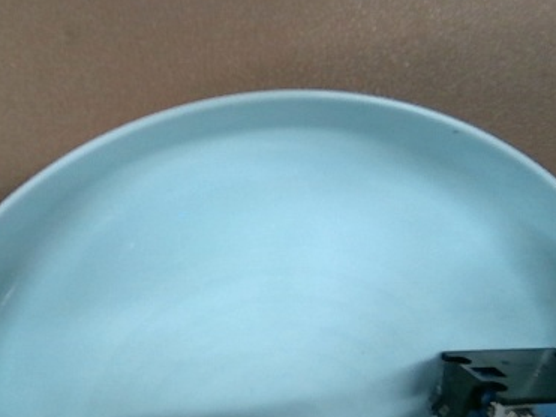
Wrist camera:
How far away from the viewer does the blue plate at (x=197, y=290) sit? [centimetres] Tell me briefly.
=> The depth is 13.8 cm.
For the log: distance between pixel (x=306, y=369) and pixel (x=104, y=270)? [centimetres] Tell me briefly.
=> Best guess: 5.6 cm.
Which is closer to where the photo was taken from, pixel (x=81, y=171) or pixel (x=306, y=369)? Tell me briefly.
=> Pixel (x=81, y=171), by the look of it.
In this image, is pixel (x=231, y=12) over 30 cm away from the camera? Write 1 for yes and 0 for no.
=> 0
What depth would a depth sensor at the camera report for pixel (x=104, y=270)? [centimetres] Tell me briefly.
=> Maybe 13.3 cm.
Range to pixel (x=433, y=63)? [centimetres] Tell me briefly.
=> Close to 14.1 cm.
